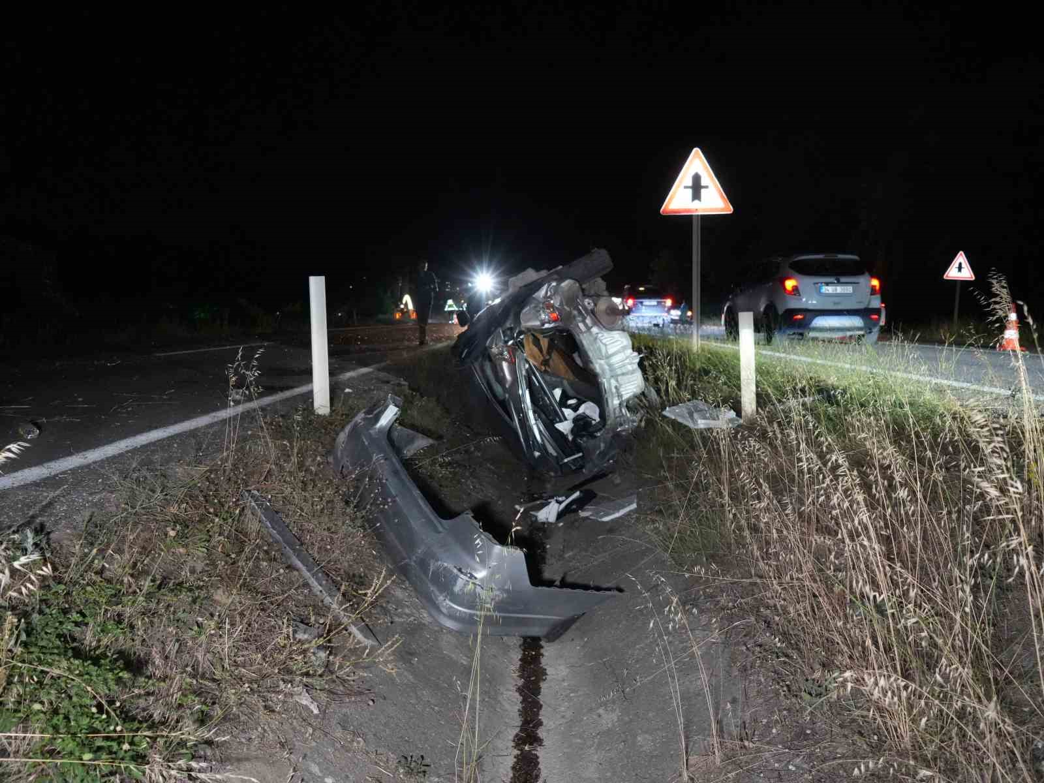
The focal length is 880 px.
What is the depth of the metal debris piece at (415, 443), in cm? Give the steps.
Endpoints: (391, 427), (433, 444)
Actual size ≈ 31.3 cm
Apparent size = sqrt((433 - 391)^2 + (444 - 427)^2) = 45 px
Depth = focal length * actual size / apparent size = 880 * 31.3 / 45 = 612.1 cm
